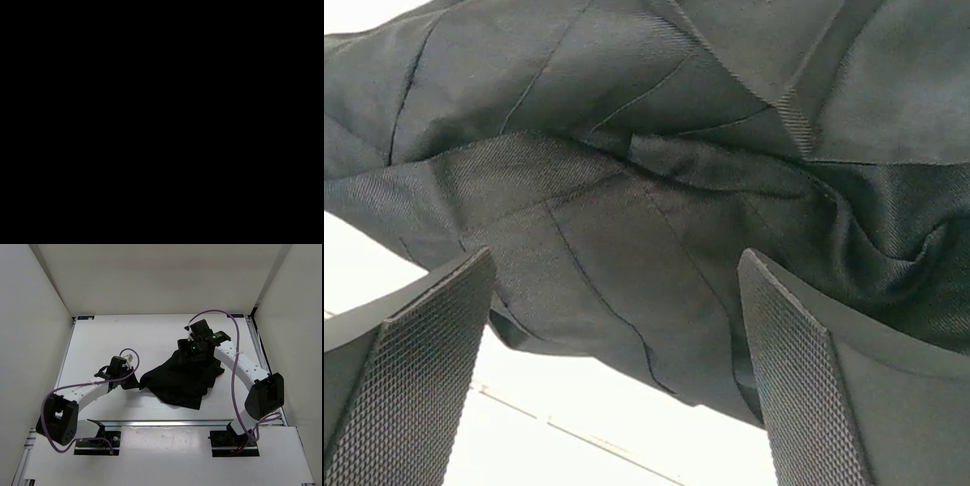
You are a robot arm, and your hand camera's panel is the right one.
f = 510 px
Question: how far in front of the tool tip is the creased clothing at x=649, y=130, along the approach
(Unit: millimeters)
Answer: about 67 mm

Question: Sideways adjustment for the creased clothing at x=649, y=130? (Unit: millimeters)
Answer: right 11 mm

